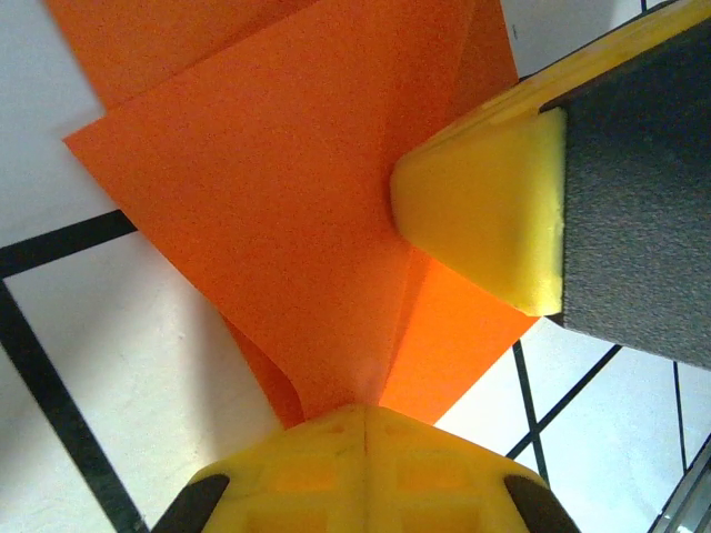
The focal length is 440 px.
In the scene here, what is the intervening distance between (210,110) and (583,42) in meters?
0.119

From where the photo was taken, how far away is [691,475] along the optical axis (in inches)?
8.62

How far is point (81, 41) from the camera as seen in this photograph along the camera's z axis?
0.203 feet

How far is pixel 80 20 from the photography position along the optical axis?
62mm

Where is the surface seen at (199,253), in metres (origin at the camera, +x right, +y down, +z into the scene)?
(-0.026, -0.003, 0.074)

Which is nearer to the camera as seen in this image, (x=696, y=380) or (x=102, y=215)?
(x=102, y=215)

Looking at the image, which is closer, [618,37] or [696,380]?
[618,37]

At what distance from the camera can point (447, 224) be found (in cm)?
8.1

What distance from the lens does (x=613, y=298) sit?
0.221 feet

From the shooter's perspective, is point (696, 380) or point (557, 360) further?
point (696, 380)

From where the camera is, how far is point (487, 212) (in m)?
0.072

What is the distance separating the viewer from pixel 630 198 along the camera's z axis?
6.0cm

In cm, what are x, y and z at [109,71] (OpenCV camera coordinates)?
(-3.6, -2.9, 6.4)

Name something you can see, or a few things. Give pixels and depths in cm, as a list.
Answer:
- paper (278, 189): 8.0 cm

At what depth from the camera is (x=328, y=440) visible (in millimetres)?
75

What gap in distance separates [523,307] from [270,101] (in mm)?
56

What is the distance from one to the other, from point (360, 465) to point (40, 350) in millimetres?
50
